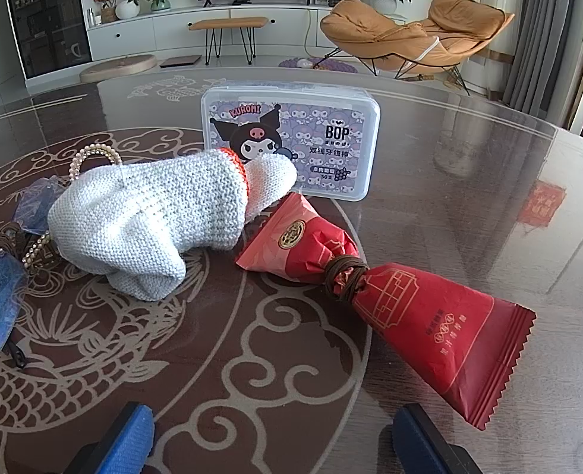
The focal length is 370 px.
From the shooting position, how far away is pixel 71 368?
122 mm

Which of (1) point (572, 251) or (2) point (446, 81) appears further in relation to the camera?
(2) point (446, 81)

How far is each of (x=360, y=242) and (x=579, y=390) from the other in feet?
0.438

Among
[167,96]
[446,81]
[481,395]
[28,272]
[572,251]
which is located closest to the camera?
[481,395]

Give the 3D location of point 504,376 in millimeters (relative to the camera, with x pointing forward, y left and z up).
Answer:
(99, -71, -42)

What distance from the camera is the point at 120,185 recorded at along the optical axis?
5.44 inches

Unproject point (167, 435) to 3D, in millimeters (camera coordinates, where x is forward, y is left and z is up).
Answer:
(106, 42, -66)

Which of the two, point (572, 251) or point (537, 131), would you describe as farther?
point (537, 131)

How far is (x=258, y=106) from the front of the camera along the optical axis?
6.97 inches

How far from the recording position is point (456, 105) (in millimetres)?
374

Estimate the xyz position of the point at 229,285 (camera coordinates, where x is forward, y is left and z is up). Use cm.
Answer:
(15.8, 2.7, -2.1)

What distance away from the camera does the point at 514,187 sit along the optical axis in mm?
245

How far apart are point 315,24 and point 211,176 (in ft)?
8.530

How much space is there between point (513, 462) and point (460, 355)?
5.2 cm

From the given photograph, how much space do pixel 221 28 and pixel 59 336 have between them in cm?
271.9

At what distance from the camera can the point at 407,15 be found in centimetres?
223.4

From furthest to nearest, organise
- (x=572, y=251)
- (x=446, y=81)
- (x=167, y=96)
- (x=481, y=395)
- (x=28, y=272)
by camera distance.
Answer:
(x=446, y=81) → (x=167, y=96) → (x=572, y=251) → (x=28, y=272) → (x=481, y=395)

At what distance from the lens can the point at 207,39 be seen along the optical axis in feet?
7.825

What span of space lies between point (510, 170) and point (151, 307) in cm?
28.6

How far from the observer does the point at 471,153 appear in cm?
28.0

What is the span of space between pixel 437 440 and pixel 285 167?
0.425 ft

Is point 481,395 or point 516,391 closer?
point 481,395

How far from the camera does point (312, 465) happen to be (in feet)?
0.331
